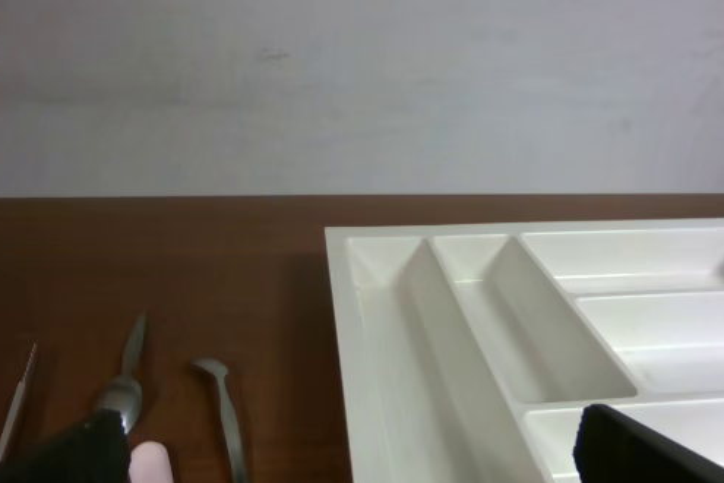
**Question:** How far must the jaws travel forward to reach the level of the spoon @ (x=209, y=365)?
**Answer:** About 20.8 cm

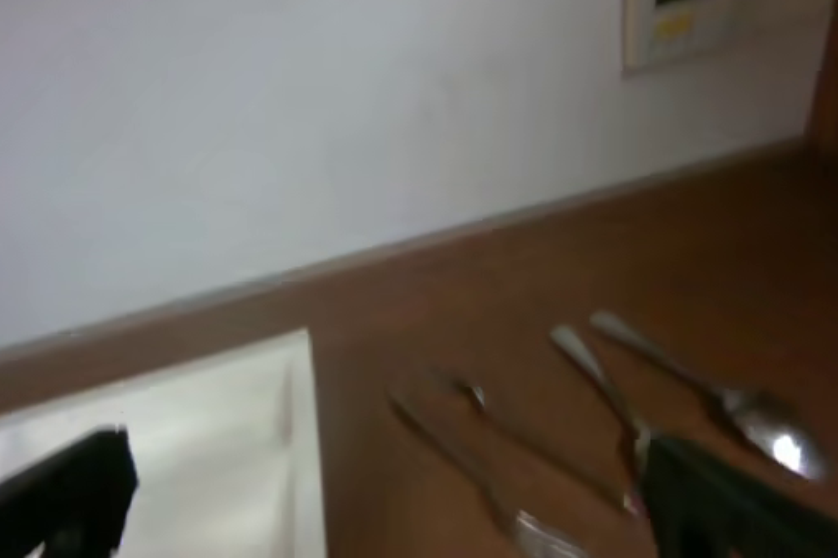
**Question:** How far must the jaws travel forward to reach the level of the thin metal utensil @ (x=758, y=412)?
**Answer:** About 20.2 cm

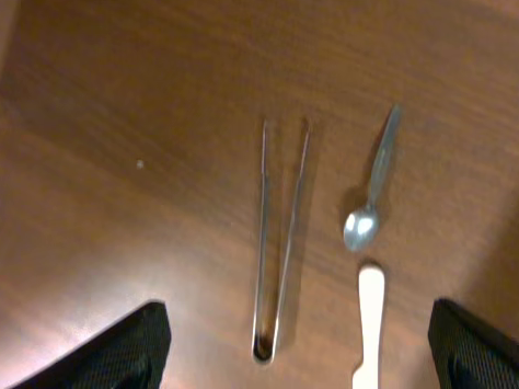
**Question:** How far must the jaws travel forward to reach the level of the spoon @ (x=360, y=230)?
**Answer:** About 19.4 cm

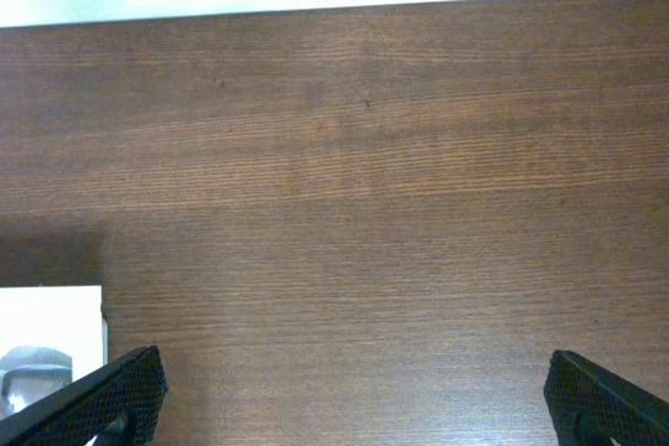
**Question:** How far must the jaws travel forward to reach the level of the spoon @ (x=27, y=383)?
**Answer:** About 13.4 cm

